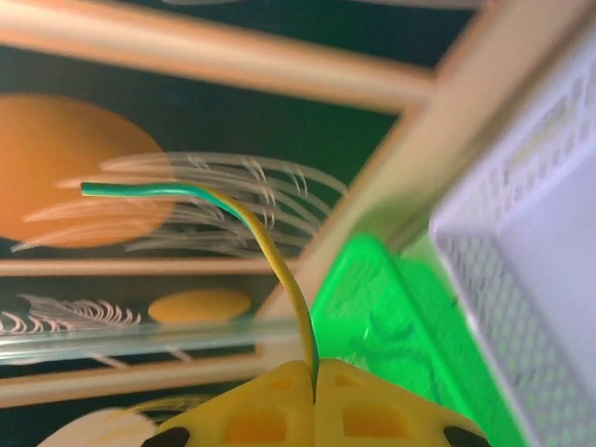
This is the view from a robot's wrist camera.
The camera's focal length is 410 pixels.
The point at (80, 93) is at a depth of 12.2 inches.
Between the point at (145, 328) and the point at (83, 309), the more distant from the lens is the point at (145, 328).
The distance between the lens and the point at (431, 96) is 14.9 inches.
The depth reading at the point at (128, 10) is 10.4 inches.
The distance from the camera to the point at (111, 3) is 10.2 inches.
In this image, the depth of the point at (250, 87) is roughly 13.1 inches.
